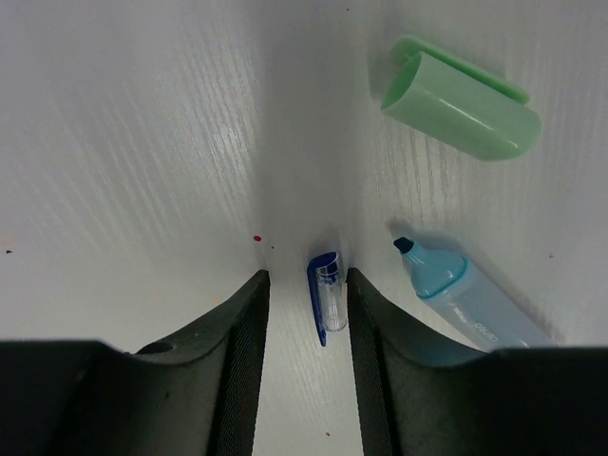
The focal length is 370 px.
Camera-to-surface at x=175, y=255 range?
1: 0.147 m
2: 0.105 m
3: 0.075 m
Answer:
1
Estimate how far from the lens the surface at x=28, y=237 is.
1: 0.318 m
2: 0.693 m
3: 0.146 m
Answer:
3
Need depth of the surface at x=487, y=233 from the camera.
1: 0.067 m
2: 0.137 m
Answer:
2
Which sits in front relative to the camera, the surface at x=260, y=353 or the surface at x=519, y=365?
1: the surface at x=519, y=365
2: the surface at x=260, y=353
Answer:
1
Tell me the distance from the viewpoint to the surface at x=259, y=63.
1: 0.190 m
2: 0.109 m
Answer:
2
